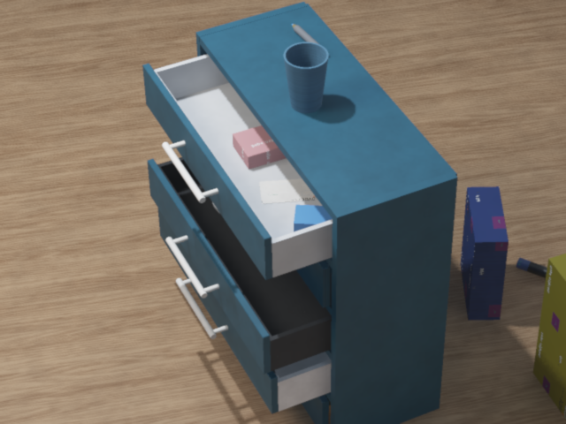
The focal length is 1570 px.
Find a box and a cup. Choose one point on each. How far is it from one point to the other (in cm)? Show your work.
Box: at (484, 253), depth ≈ 279.2 cm
Cup: at (306, 75), depth ≈ 245.4 cm
Gap across the image ≈ 43.1 cm
Depth gap = 279.2 - 245.4 = 33.8 cm
Distance = √(gap across the image² + depth gap²) = √(43.1² + 33.8²) = 54.8 cm
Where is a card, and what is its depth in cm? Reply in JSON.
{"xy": [285, 191], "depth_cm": 252.7}
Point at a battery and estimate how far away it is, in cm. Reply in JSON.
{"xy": [531, 267], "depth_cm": 298.4}
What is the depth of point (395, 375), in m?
2.63
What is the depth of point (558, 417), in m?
2.73
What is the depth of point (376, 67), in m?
3.50
